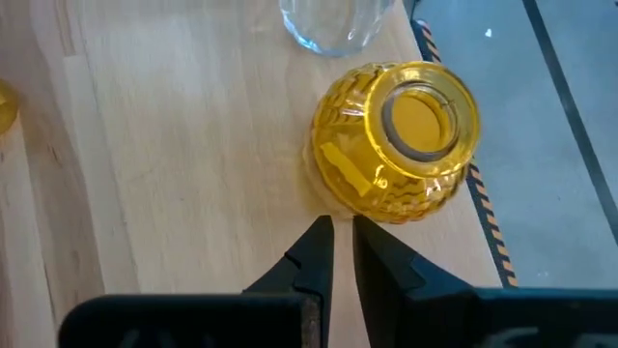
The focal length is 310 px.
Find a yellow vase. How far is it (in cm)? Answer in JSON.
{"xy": [393, 138], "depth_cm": 9.8}
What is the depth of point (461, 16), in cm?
142.1
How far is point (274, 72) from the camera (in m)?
0.188
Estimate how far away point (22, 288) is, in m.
0.273
